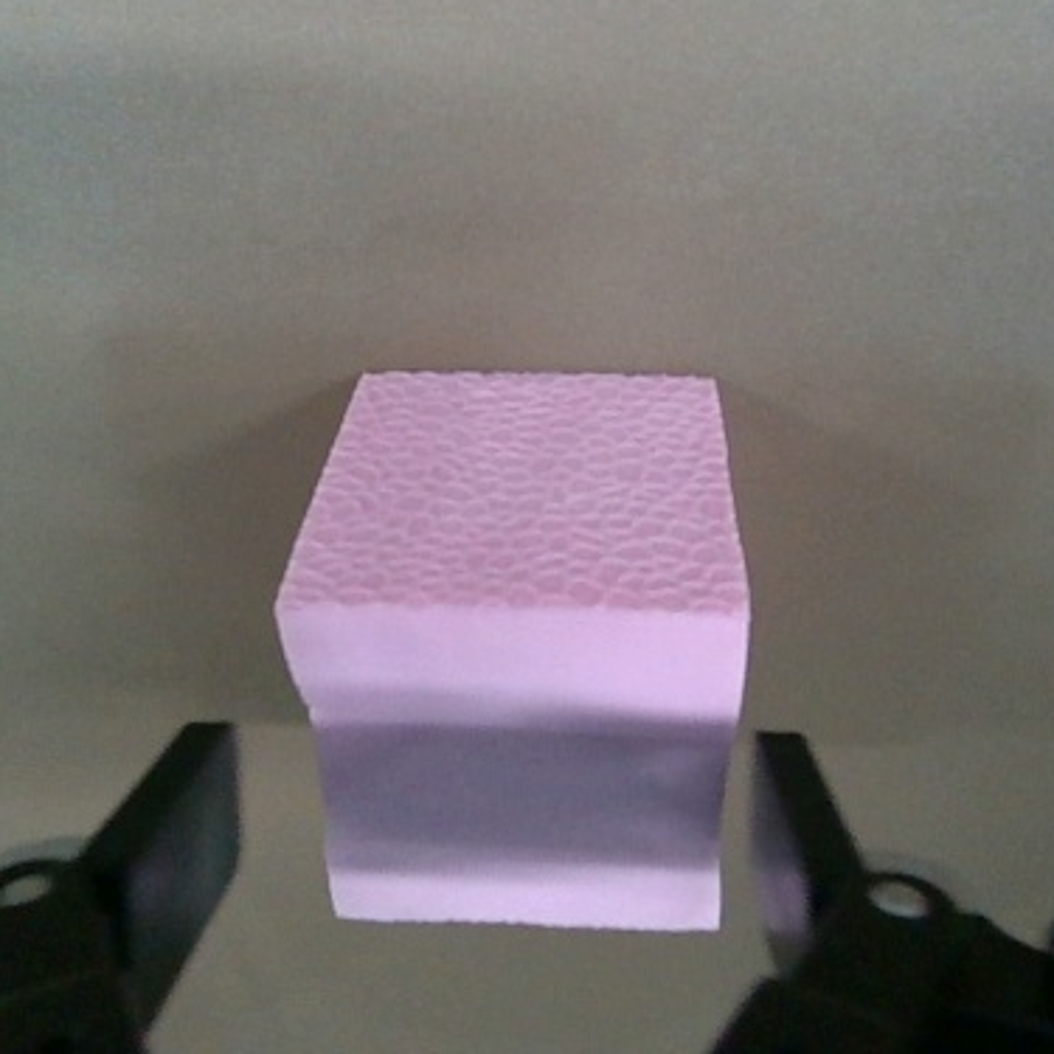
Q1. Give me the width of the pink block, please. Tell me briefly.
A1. Looks like 0.058 meters.

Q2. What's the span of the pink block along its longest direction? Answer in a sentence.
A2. It's 0.084 meters long.

